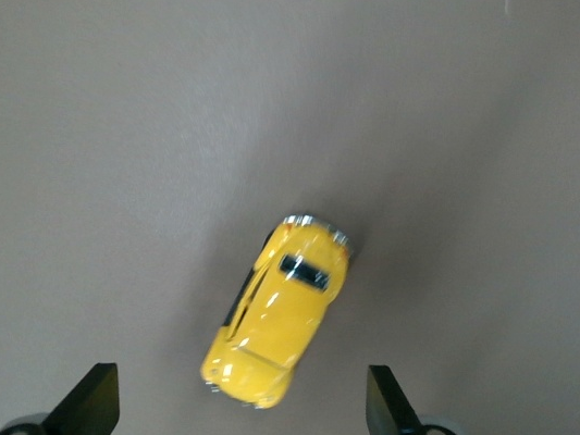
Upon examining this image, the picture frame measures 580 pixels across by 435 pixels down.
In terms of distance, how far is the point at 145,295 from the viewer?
0.790 feet

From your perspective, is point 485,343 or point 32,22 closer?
point 32,22

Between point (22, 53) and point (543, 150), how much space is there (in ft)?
0.95

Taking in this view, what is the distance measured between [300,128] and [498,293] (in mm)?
146

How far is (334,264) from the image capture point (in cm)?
21.9

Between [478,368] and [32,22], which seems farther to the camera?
[478,368]

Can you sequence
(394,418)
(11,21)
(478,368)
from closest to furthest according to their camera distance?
1. (394,418)
2. (11,21)
3. (478,368)

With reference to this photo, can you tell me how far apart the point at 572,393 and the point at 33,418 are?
12.47 inches

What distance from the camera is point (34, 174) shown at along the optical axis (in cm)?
23.0

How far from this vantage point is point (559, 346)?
25.0 centimetres

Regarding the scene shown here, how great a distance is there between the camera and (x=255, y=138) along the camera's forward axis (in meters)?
0.23

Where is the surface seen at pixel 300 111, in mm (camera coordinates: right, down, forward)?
(6, -58, 229)

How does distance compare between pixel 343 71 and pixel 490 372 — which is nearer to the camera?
pixel 343 71

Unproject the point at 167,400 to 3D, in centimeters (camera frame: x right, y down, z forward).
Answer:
(-7.4, 11.0, 25.0)

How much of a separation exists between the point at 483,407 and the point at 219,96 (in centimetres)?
23.7

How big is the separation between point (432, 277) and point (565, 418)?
0.12 meters

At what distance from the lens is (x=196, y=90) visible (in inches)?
8.91

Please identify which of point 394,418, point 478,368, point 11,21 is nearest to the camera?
point 394,418

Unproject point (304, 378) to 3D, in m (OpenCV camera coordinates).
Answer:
(0.008, 0.095, 0.250)

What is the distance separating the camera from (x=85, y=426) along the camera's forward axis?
0.12 meters

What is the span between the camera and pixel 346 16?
0.732ft

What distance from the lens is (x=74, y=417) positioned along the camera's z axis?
0.11m

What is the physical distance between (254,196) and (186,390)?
0.406 ft
